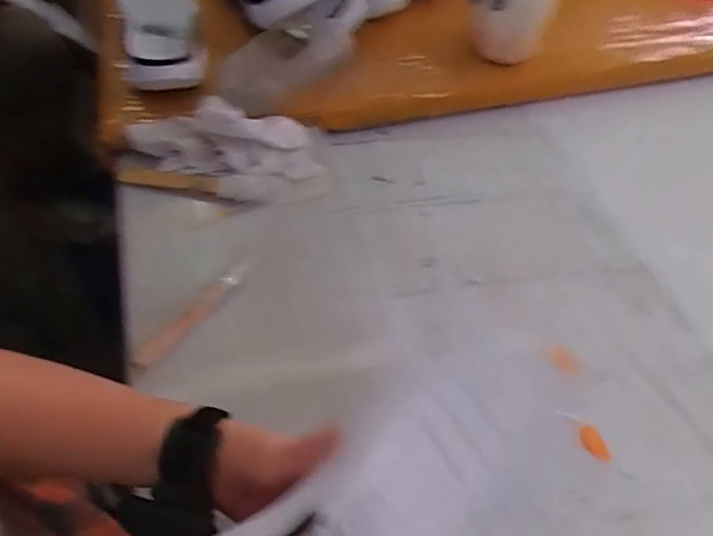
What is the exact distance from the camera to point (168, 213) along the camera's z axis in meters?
0.679

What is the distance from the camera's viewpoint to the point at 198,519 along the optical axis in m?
0.374

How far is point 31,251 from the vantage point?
1.230 m

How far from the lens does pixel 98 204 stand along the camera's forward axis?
1.164 m

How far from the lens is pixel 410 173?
0.751 m

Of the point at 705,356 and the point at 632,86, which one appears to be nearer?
the point at 705,356

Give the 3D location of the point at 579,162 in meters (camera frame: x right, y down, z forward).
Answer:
(0.286, -0.136, 0.743)

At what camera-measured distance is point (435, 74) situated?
84.3 centimetres

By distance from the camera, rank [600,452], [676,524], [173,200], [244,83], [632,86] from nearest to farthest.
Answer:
[600,452]
[676,524]
[173,200]
[244,83]
[632,86]

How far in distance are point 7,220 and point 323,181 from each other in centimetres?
82.2

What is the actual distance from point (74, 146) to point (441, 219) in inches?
29.06

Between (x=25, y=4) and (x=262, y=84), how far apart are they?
44.3cm

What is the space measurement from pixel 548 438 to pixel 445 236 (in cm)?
40.7

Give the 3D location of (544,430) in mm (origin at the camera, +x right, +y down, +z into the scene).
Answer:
(119, 103, 366)

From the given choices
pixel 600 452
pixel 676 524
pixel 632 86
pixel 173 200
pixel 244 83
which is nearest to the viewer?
pixel 600 452

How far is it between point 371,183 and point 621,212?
1.064 ft

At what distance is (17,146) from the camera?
1.078 m

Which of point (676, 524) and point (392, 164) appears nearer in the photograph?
point (676, 524)

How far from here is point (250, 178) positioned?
675mm

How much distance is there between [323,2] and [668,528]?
0.769 metres

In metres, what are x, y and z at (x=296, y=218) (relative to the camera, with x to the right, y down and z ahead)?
(-0.071, -0.058, 0.686)

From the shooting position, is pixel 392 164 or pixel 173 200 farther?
pixel 392 164

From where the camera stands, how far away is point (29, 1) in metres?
0.883
